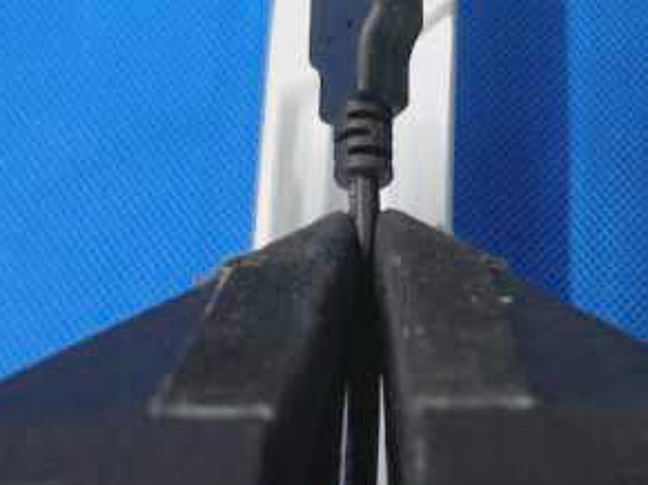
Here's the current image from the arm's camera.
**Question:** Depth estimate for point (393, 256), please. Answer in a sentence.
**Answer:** The camera is separated from point (393, 256) by 0.129 m.

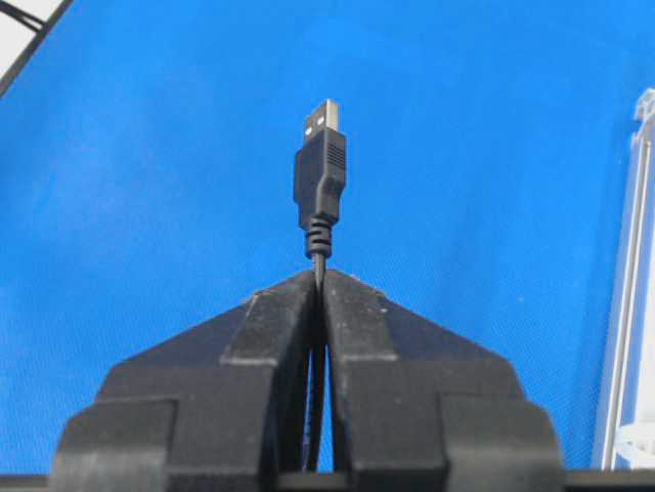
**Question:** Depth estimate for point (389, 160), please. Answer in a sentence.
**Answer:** The camera is separated from point (389, 160) by 0.282 m.

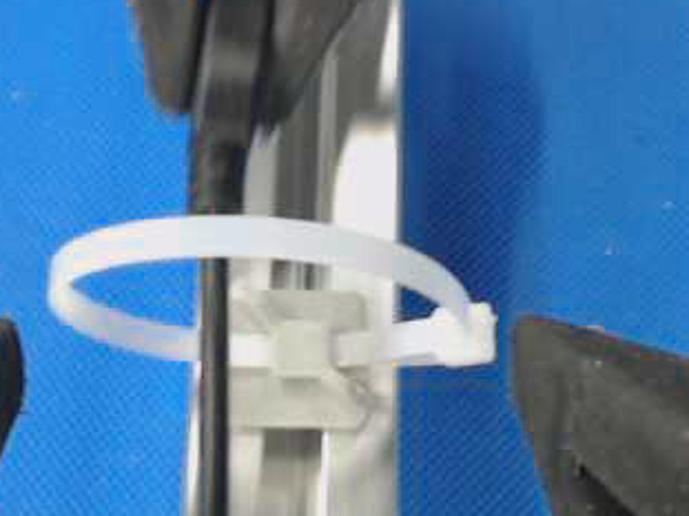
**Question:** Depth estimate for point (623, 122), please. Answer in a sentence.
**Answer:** The camera is separated from point (623, 122) by 0.254 m.

